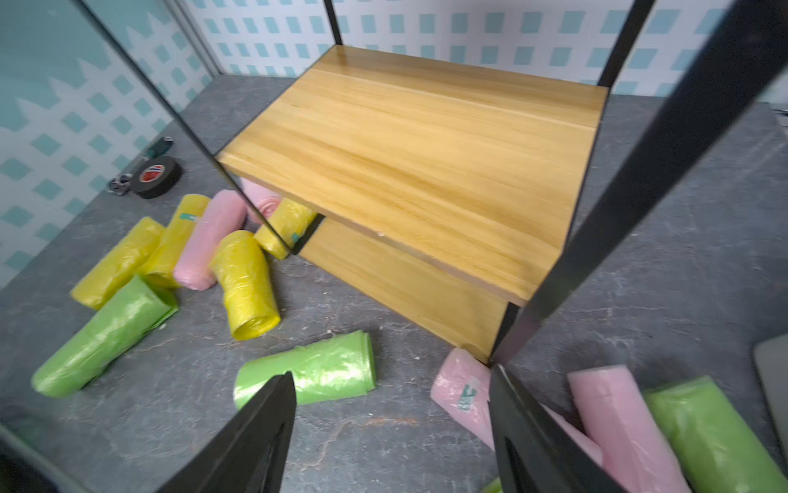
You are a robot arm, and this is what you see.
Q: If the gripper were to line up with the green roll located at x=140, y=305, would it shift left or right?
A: Left
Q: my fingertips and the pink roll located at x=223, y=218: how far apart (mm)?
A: About 408 mm
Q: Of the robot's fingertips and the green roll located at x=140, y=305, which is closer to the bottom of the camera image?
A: The robot's fingertips
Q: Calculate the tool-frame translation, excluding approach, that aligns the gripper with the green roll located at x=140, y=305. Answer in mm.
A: 317 mm left and 140 mm down
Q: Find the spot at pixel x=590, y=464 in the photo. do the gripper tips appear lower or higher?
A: Higher
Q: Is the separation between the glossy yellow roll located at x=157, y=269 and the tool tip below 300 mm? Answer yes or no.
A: No
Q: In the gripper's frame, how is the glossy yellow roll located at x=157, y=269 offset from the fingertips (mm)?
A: 313 mm left, 113 mm down and 249 mm forward
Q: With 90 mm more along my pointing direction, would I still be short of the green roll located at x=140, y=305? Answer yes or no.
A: Yes
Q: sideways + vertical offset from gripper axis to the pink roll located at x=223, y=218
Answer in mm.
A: 249 mm left and 70 mm down
